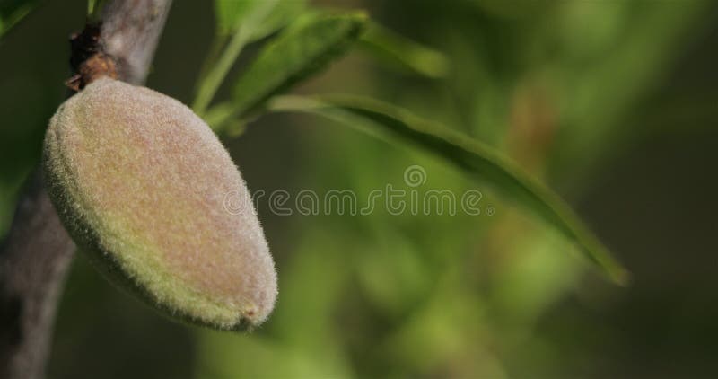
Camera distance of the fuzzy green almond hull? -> 149 millimetres from the camera.
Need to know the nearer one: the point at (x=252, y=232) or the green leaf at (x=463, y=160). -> Closer: the point at (x=252, y=232)
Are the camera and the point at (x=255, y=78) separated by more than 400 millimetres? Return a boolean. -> false
